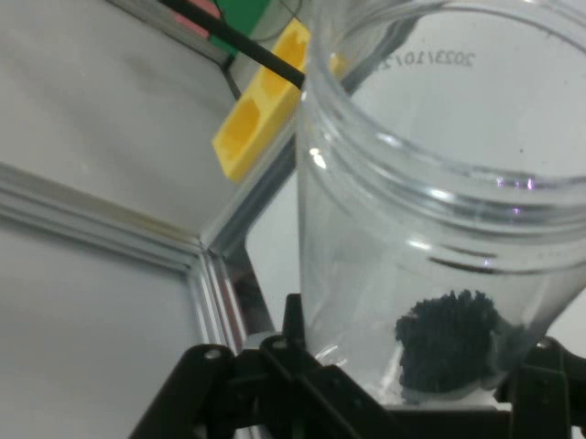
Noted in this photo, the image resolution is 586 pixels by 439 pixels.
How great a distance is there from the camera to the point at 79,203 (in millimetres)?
931

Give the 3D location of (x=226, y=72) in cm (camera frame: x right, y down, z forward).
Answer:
(-29.2, -64.4, 244.0)

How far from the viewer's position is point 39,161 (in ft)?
3.493

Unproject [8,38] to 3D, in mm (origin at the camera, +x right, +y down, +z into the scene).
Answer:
(-685, -435, 1345)

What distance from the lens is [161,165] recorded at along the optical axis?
4.467ft

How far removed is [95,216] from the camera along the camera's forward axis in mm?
937

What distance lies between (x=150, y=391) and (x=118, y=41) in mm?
1363

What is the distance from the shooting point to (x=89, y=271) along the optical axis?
91.0 cm

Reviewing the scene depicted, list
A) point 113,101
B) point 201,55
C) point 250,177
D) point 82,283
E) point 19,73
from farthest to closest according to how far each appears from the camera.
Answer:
point 201,55 → point 113,101 → point 19,73 → point 250,177 → point 82,283

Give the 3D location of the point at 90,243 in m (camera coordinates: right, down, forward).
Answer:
(-0.350, 0.043, 0.961)

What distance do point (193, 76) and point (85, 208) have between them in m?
1.233

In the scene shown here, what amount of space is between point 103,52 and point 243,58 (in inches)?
33.20

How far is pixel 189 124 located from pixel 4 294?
0.992 metres

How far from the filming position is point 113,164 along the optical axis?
122.6cm

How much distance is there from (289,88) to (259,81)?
0.381 feet

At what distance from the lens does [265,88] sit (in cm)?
102.8

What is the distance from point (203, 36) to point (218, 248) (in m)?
1.618

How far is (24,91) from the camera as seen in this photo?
1.218 metres

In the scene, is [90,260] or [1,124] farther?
[1,124]

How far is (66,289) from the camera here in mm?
846

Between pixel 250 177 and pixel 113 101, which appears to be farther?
pixel 113 101

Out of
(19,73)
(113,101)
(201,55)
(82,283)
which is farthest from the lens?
(201,55)

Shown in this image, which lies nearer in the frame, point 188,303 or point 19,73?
point 188,303
